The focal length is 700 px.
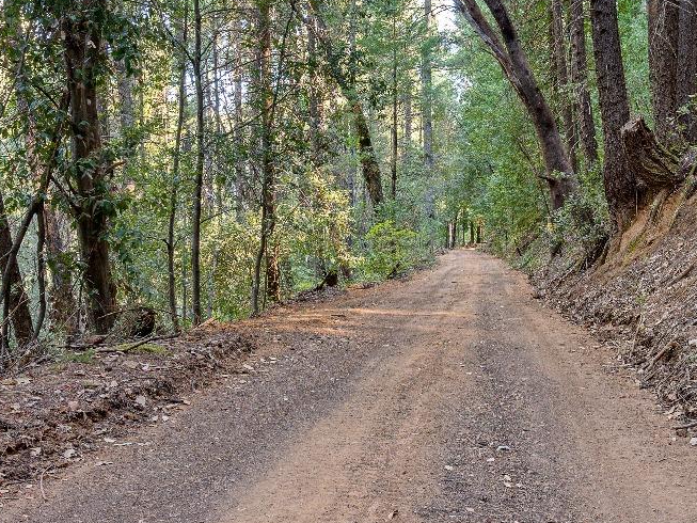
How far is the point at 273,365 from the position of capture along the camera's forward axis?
314 inches

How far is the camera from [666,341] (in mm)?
6497

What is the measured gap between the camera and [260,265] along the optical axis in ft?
43.6

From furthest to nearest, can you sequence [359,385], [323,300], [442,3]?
[442,3], [323,300], [359,385]

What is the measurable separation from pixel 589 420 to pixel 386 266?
16.5m

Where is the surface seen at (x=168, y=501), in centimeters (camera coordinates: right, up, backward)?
(-96, -136, -433)

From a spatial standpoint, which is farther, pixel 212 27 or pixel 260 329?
pixel 212 27

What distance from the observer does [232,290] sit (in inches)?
596

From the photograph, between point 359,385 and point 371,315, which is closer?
point 359,385

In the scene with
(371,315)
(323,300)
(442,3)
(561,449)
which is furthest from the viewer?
(442,3)

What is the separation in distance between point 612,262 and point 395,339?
168 inches

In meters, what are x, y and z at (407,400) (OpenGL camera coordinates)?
(0.56, -1.20, -6.12)

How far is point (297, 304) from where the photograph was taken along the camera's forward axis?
548 inches

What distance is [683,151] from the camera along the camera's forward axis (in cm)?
1037

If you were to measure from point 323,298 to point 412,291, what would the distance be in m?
2.34

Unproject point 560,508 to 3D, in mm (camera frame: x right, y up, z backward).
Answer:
(1200, -1380, -3776)

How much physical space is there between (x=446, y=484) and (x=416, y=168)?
32.0 meters

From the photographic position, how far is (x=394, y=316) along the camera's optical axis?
11751mm

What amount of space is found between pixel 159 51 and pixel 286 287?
5852mm

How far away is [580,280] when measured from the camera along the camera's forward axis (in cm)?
1211

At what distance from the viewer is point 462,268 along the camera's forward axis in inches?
955

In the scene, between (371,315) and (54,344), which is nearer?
(54,344)

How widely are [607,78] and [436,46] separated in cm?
1576
